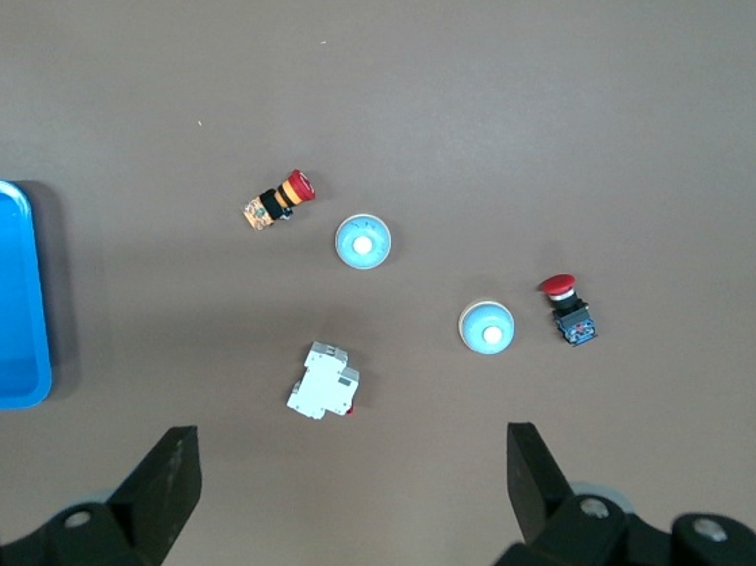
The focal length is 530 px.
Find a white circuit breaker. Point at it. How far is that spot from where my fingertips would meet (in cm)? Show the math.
Where the fingertips would meet: pixel (352, 434), depth ≈ 16.4 cm
White circuit breaker: pixel (327, 384), depth ≈ 59.5 cm
Forward = object depth - fingertip depth = 59.5 - 16.4 = 43.1 cm
Right of the fingertips ≈ -5.7 cm
Down from the fingertips ≈ 10.0 cm
Total distance = sqrt(forward^2 + right^2 + down^2) = sqrt(43.1^2 + (-5.7)^2 + 10.0^2) = 44.6 cm
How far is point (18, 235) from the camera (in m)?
0.60
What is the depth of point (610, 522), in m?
0.10
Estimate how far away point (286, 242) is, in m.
0.61
